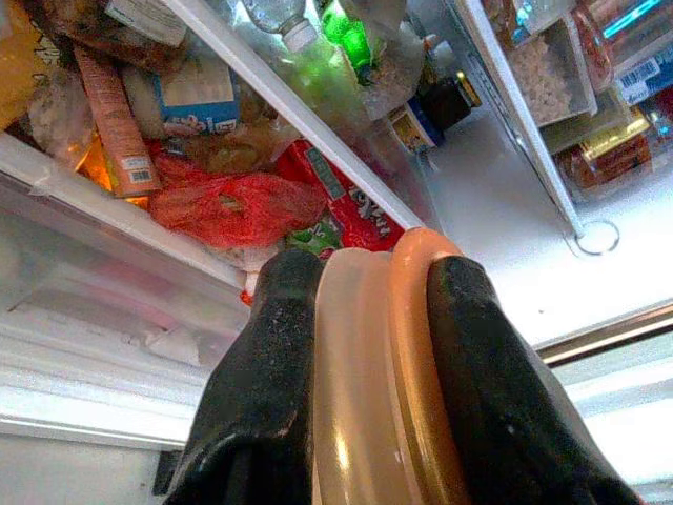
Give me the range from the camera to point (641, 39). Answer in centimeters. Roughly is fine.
Approximately 38 cm.
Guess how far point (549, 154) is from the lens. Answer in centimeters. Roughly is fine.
Approximately 49 cm.
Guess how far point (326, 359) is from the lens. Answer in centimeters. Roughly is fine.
Approximately 7 cm.
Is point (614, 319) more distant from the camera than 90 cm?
No.
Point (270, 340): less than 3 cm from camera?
No.
